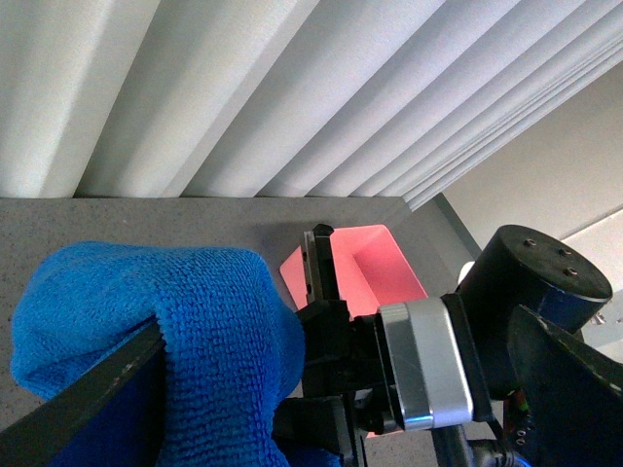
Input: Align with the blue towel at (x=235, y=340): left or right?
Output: Left.
